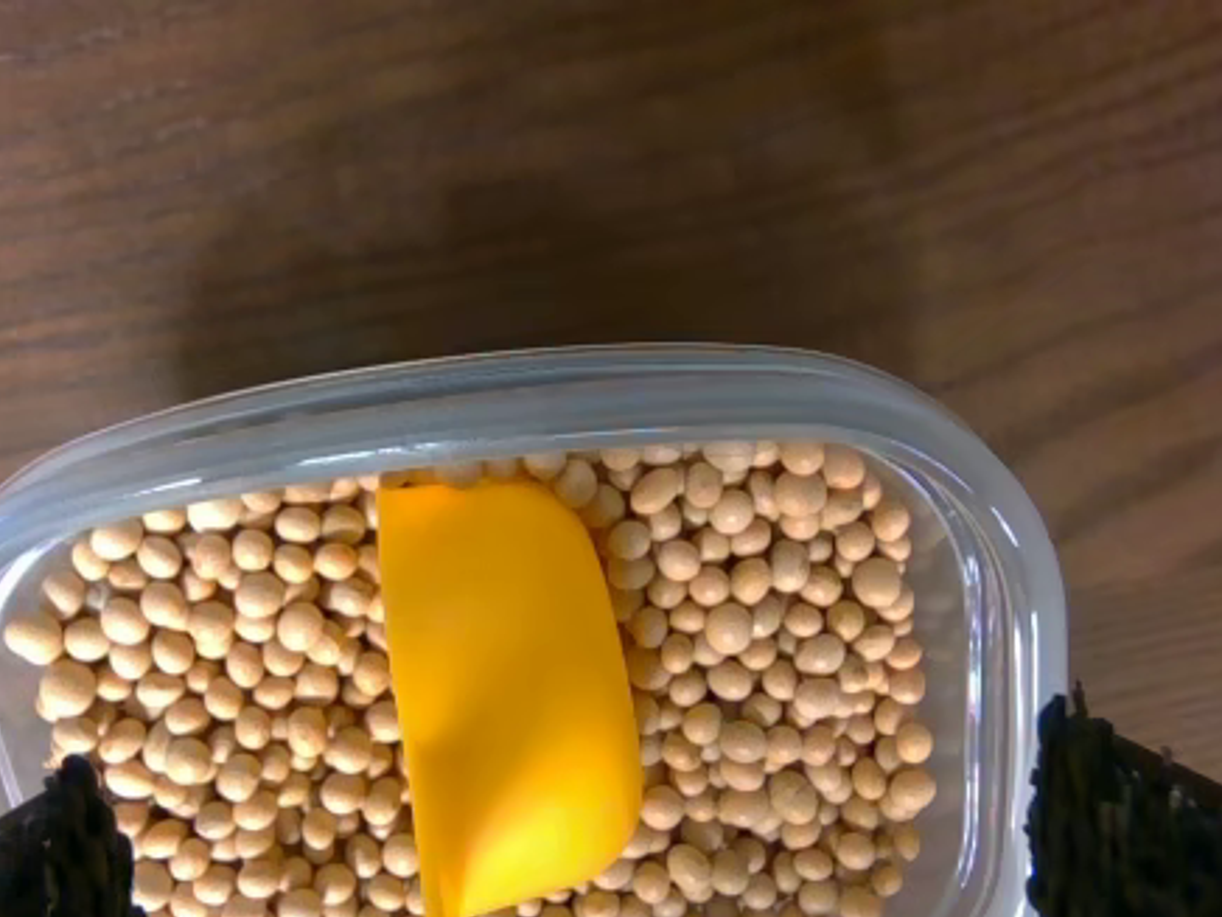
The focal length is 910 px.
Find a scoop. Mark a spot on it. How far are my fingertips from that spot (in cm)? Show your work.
Where the fingertips would meet: pixel (544, 834), depth ≈ 9.5 cm
Scoop: pixel (505, 705), depth ≈ 13.0 cm
Ahead = object depth - fingertip depth = 13.0 - 9.5 = 3.5 cm
Right of the fingertips ≈ -0.6 cm
Down from the fingertips ≈ -0.5 cm
Distance = √(ahead² + right² + down²) = √(3.5² + (-0.6)² + (-0.5)²) = 3.6 cm
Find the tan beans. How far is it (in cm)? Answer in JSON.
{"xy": [780, 646], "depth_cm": 14.6}
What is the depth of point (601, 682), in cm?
13.4
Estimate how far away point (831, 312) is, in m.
0.181
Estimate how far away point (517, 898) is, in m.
0.139
